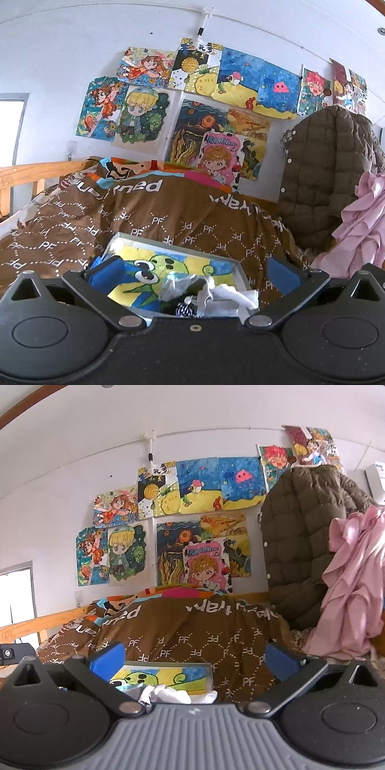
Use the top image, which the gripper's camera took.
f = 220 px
[request] If I'm looking through this camera, how far away is the brown quilt at column 140, row 225?
[reply] ~64.0 cm
[request] please estimate depth for the painted board at column 176, row 264
[reply] ~57.3 cm
[request] Distance from camera: which is greater, pixel column 128, row 103 or pixel column 141, row 249?
[reply] pixel column 128, row 103
[request] Of pixel column 271, row 173 and pixel column 339, row 230, which is a longer way from the camera?
[reply] pixel column 271, row 173
[request] How far is pixel column 103, row 74 from me, looking through this camera?
[reply] ~112.5 cm
[request] Looking at this photo, what's the depth of pixel column 139, row 179?
[reply] ~83.2 cm
[request] How far does pixel column 76, row 105 lie from the point of view of this shot?
[reply] ~114.2 cm
[request] how far is pixel column 271, row 173 from pixel column 76, row 105 in real life
[reply] ~125.2 cm
